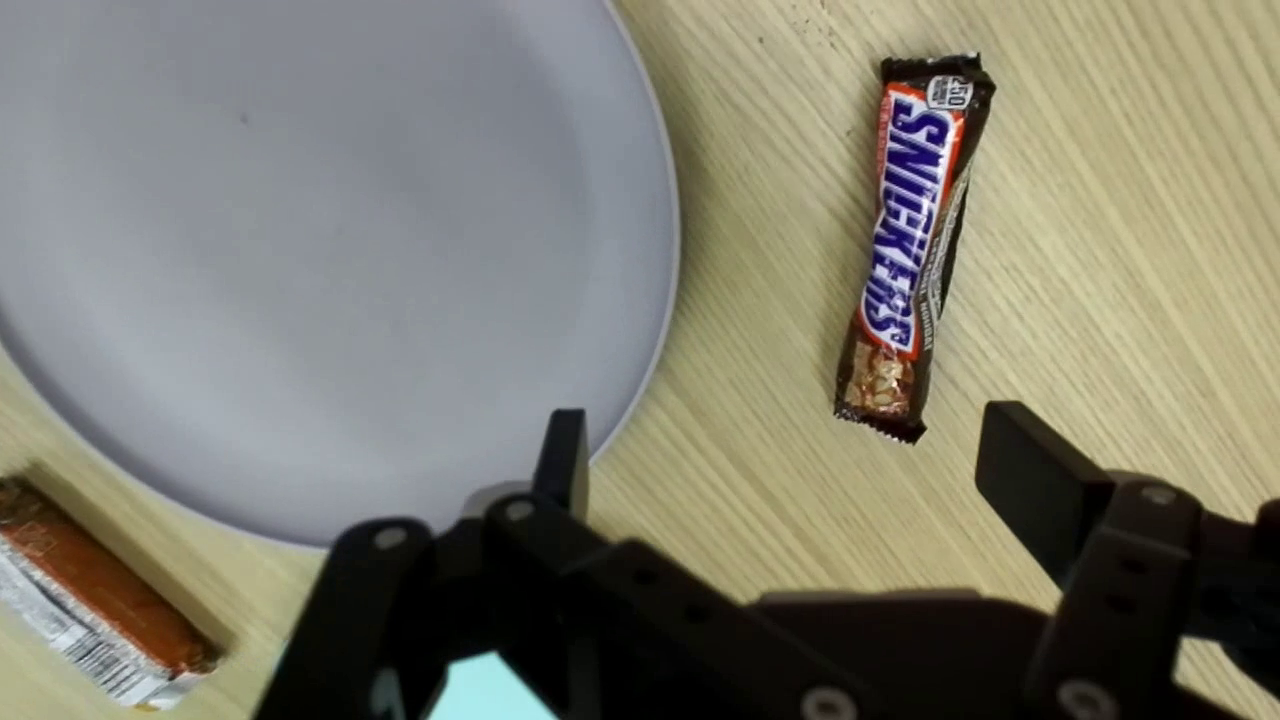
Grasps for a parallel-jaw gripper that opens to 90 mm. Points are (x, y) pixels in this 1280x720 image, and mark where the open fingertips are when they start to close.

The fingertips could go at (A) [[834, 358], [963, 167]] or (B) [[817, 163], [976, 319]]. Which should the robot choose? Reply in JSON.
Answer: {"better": "B", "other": "too_narrow"}

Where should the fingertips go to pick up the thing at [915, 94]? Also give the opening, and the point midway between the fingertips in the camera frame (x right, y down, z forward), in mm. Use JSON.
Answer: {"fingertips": [[824, 247], [983, 256]], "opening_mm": 55, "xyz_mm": [89, -35, 254]}

